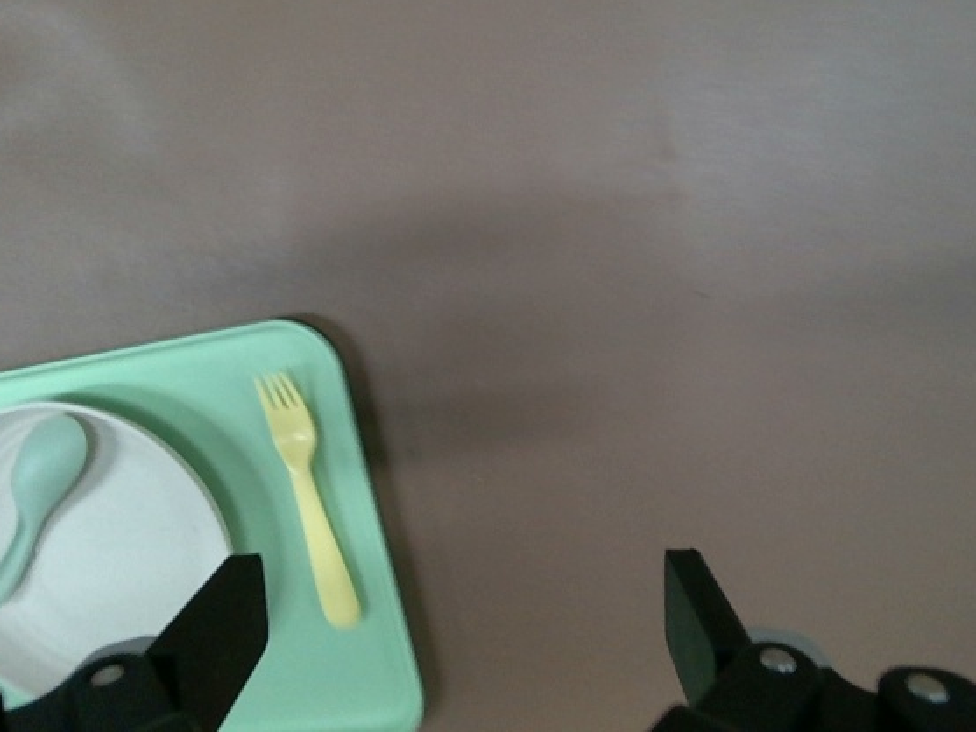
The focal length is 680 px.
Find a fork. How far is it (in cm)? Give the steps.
Location: (286, 412)
Edge pixels: (275, 373), (350, 626)
Apparent span = sqrt((350 - 275)^2 + (626 - 373)^2) = 264 px
Physical span ≈ 15.8 cm
Distance = focal length * physical span / apparent span = 680 * 15.8 / 264 = 40.7 cm
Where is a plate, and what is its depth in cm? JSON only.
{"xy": [134, 540], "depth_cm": 40.9}
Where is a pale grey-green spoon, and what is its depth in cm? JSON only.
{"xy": [48, 468], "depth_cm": 38.0}
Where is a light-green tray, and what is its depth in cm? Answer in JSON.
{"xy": [325, 678], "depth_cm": 41.2}
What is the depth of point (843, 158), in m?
0.33
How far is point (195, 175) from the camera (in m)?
0.37
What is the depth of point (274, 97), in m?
0.36
